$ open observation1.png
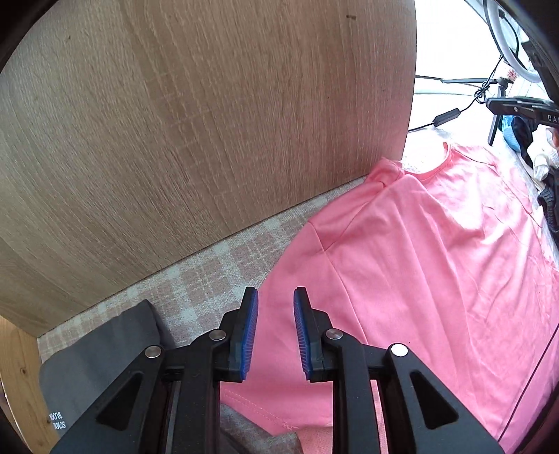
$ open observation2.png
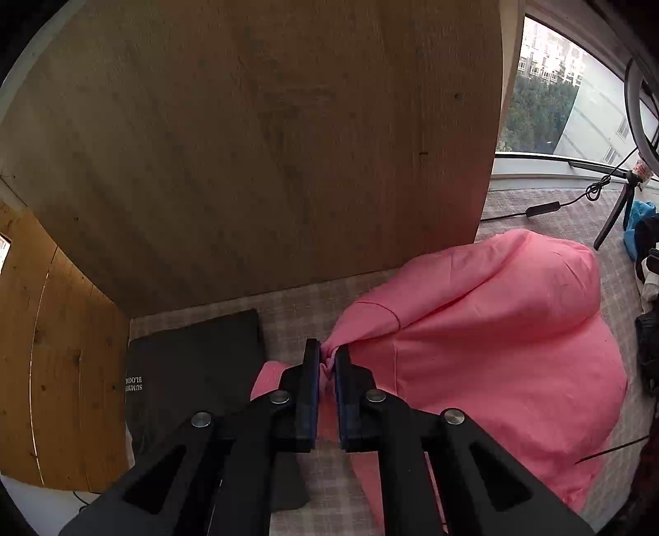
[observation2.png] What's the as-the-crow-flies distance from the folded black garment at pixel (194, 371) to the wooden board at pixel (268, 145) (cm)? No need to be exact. 25
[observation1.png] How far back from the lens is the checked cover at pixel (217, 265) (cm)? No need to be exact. 17
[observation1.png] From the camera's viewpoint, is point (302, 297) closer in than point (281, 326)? Yes
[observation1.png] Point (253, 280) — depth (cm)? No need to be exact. 16
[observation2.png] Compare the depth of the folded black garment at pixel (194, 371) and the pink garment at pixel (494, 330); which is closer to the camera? pink garment
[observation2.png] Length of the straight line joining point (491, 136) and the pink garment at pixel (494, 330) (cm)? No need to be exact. 14
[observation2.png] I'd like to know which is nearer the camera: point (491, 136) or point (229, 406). point (491, 136)
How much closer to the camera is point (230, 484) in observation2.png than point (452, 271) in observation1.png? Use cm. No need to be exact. 10
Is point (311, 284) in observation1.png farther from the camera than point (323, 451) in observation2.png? No
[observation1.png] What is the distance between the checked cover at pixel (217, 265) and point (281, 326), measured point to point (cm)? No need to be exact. 7
